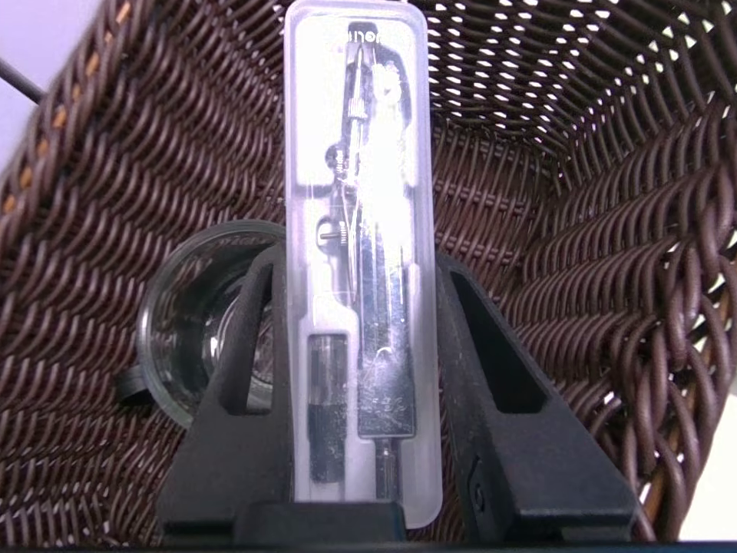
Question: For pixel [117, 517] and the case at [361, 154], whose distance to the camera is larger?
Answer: Pixel [117, 517].

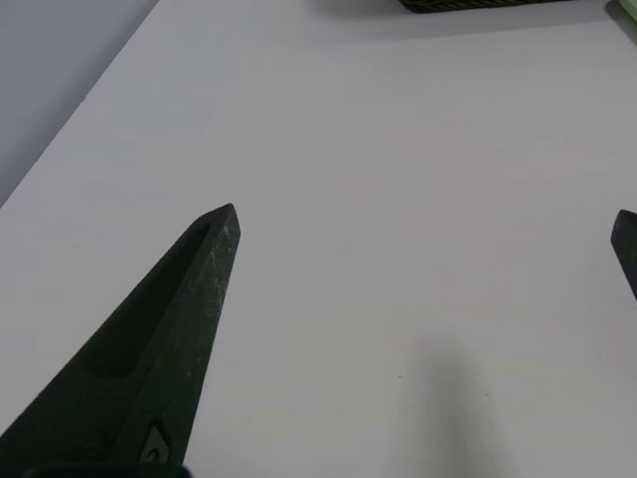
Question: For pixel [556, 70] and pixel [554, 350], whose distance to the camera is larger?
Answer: Pixel [556, 70].

